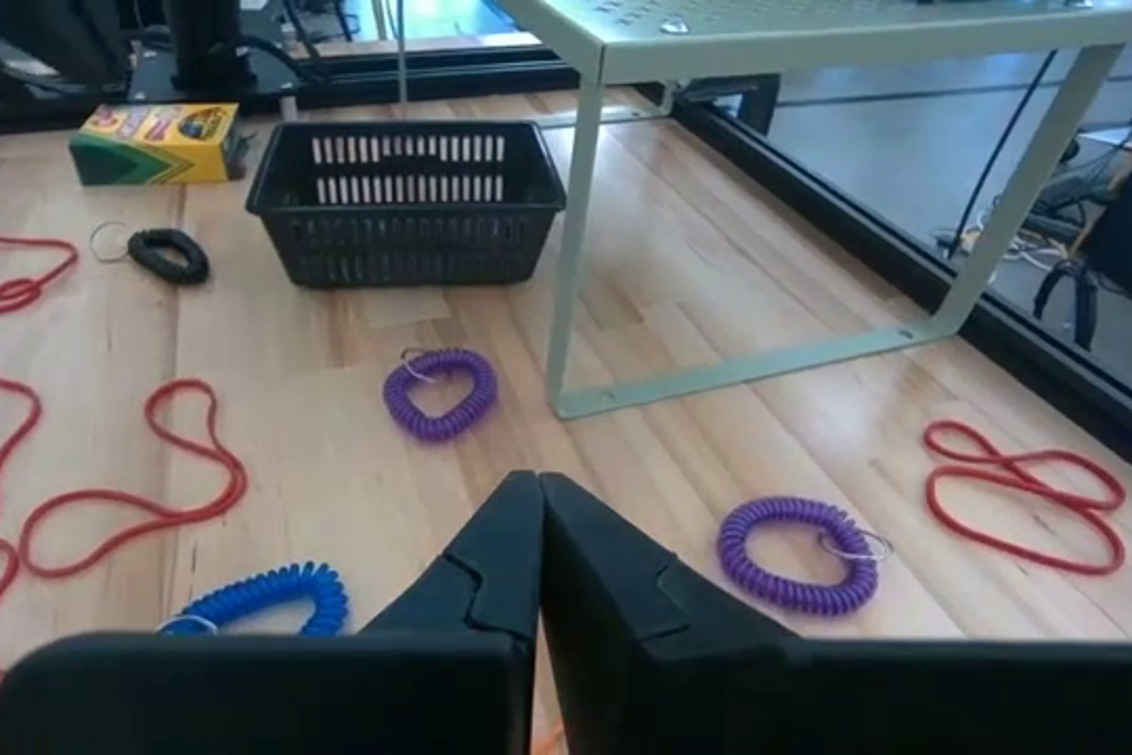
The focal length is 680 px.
Input: Suppose a pointer is wrongly resting on the red strip near <1017, 479> instead of the blue coil near <300, 579>. To fix it, should it slide right or left in the picture?
Output: left
Input: Copying the photo's arrangement of the red strip near <1017, 479> and the purple coil near <449, 359> onto a shelf, which side would the red strip near <1017, 479> occupy, left or right?
Output: right
